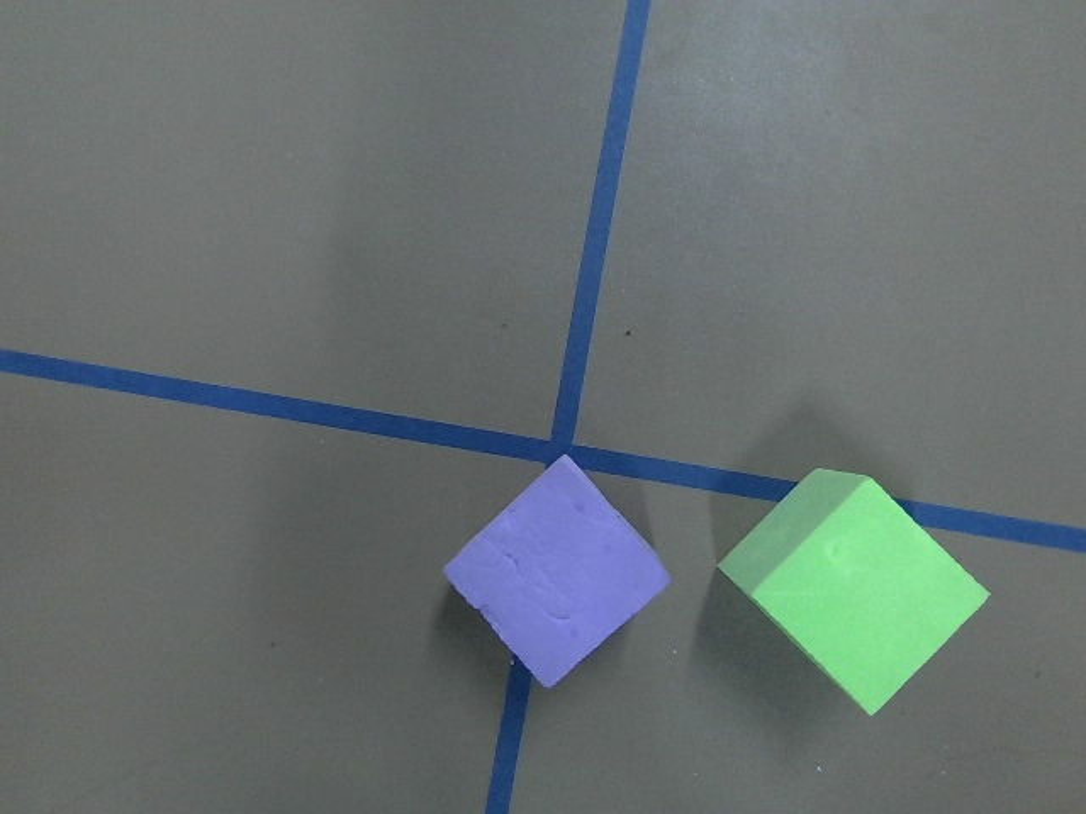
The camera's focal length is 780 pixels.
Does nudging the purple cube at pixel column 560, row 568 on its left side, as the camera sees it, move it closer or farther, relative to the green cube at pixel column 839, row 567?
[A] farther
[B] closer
[B] closer
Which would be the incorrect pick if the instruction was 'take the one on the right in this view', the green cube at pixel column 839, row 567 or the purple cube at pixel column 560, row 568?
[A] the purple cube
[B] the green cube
[A] the purple cube
